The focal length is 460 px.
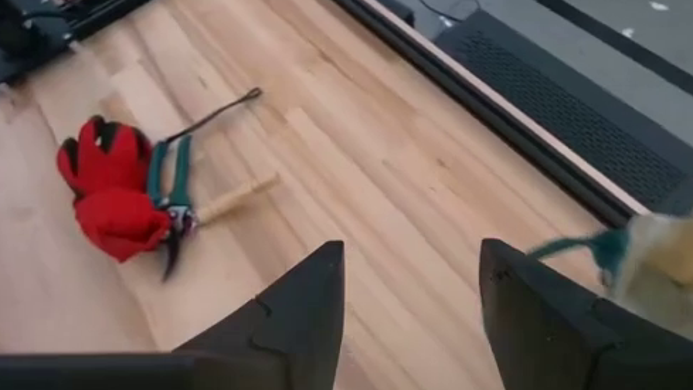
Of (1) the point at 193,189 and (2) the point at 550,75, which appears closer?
(1) the point at 193,189

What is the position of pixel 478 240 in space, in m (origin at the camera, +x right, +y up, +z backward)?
(0.124, -0.042, -0.423)

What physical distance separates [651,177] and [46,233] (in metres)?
0.738

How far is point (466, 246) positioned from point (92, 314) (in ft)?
1.204

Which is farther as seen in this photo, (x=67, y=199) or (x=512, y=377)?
(x=67, y=199)

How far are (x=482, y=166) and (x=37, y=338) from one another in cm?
46.7

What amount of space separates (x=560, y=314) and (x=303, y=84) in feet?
1.681

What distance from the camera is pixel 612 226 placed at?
0.400 meters

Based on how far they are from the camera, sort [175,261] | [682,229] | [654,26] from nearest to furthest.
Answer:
1. [682,229]
2. [175,261]
3. [654,26]

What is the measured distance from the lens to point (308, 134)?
51.6cm

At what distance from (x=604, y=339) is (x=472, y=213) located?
385 millimetres

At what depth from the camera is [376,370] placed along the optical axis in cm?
38.8

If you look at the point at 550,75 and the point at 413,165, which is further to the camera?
the point at 550,75

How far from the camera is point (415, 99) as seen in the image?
1.676ft

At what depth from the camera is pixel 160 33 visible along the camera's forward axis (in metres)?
0.644

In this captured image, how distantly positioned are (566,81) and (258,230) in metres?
0.517

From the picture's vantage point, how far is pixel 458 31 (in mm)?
766

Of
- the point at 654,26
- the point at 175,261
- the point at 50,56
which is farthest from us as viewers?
the point at 654,26

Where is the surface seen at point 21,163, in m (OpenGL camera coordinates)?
(-0.393, 0.038, -0.574)

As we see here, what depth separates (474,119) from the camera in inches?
19.08

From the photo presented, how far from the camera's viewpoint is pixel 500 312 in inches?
3.59

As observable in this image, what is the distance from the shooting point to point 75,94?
61.6cm

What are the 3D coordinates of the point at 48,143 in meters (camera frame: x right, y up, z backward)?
(-0.366, 0.064, -0.581)
